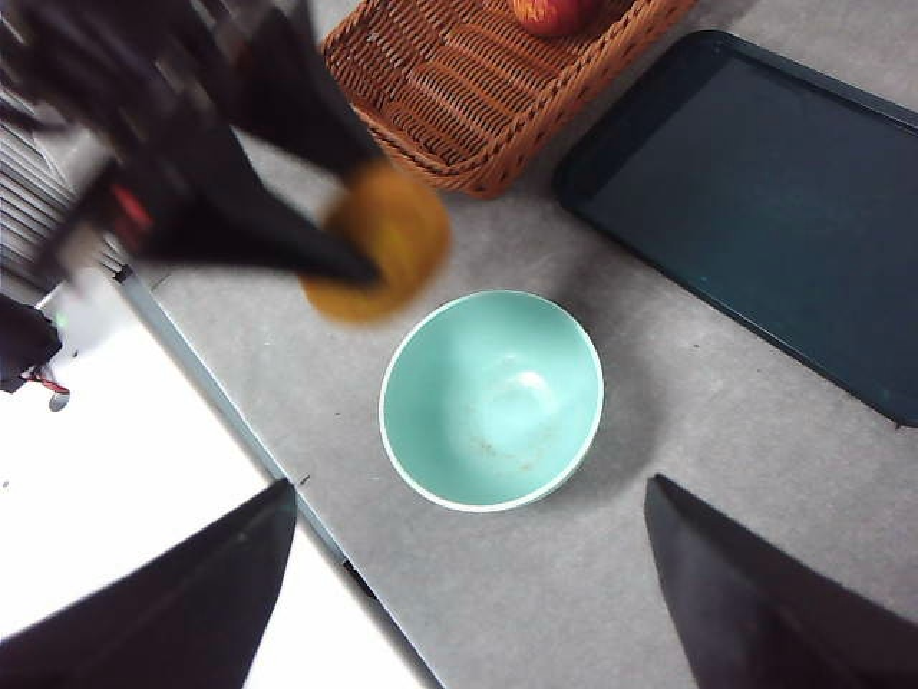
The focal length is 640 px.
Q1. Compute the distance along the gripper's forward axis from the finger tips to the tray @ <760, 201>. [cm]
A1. 28.5 cm

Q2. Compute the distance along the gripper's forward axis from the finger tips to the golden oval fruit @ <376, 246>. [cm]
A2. 11.1 cm

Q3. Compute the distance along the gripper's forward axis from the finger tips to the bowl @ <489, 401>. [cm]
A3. 24.2 cm

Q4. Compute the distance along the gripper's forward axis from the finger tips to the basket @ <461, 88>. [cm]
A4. 41.7 cm

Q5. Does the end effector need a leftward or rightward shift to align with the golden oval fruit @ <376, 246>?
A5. left

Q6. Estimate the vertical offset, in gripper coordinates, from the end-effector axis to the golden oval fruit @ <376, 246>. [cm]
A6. 2.4 cm up

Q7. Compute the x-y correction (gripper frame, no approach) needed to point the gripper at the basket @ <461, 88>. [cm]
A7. 0.7 cm left, 7.4 cm up

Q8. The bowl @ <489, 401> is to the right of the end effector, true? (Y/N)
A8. Y

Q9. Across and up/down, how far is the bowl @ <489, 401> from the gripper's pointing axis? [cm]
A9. 1.1 cm right, 10.0 cm down

